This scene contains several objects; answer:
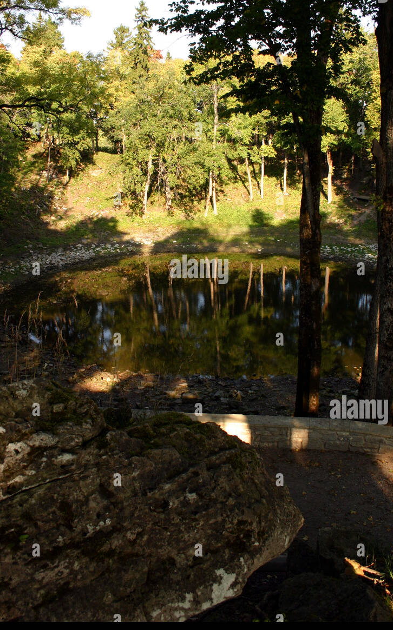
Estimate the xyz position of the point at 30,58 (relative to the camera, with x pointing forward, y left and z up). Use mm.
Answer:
(36574, 13081, 20232)

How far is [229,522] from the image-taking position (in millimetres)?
4751

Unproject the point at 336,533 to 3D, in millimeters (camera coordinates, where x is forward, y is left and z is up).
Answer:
(5765, -1671, -2605)

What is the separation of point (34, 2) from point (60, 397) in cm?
1804

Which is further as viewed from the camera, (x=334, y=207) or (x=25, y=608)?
(x=334, y=207)

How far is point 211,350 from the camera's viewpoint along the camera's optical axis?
1861cm

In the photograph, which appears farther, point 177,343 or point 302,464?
point 177,343

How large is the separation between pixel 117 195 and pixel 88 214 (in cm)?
359

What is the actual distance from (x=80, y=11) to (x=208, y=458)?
1902 cm

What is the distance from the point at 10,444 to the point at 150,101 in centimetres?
3697

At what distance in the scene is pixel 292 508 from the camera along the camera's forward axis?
17.8ft

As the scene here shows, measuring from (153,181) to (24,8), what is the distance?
85.4 feet

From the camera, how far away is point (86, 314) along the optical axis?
22424 millimetres

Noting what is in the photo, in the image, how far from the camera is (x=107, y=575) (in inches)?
168

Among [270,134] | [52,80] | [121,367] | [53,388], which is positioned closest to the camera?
[53,388]

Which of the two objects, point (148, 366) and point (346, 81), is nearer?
point (148, 366)

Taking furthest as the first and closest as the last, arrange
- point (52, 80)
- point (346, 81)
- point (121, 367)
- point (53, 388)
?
point (346, 81) → point (52, 80) → point (121, 367) → point (53, 388)

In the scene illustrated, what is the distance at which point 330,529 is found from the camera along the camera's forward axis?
19.1ft

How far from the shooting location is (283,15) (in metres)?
8.68

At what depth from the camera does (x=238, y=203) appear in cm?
4478

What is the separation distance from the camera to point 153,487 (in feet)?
15.6

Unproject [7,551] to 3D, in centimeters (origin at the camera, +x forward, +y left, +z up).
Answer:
(405, 157, -197)

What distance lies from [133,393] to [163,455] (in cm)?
924
